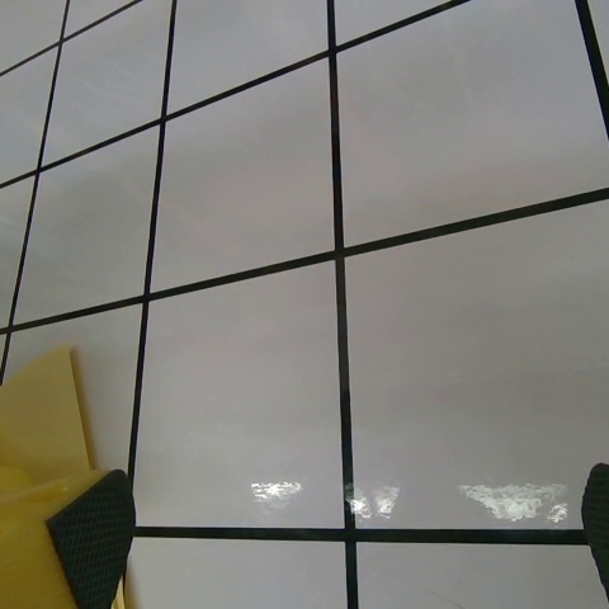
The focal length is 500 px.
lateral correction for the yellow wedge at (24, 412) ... Left.
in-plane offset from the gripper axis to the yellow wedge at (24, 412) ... Left by 16.1 cm and down by 8.1 cm.
